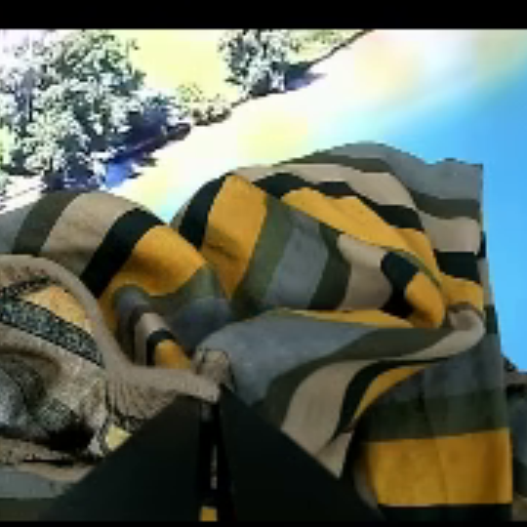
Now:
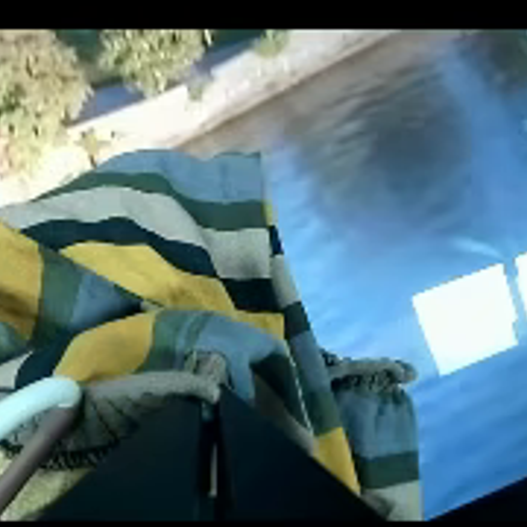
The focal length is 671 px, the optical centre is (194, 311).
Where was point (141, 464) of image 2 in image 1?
on the gripper
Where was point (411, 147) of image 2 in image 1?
out of view
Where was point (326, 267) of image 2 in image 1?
out of view
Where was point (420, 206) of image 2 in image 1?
out of view
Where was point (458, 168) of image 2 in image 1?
out of view
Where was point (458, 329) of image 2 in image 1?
out of view
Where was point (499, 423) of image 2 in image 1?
out of view
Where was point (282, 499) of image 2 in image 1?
on the gripper
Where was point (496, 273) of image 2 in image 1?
out of view
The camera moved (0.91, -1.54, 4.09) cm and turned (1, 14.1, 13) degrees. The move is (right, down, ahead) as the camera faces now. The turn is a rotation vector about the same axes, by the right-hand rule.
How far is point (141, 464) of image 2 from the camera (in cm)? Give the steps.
Same point in image 1: it moves with the camera, so can't triangulate
Depth ≈ 11.5 cm
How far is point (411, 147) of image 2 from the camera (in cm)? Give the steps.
Same point in image 1: out of view, so can't triangulate
Depth ≈ 35.8 cm
